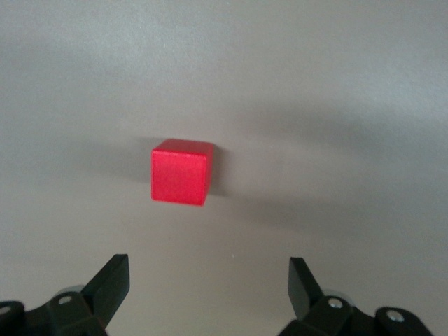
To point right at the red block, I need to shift 0.029 m left and 0.063 m up.
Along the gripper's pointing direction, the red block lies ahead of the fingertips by 0.075 m.
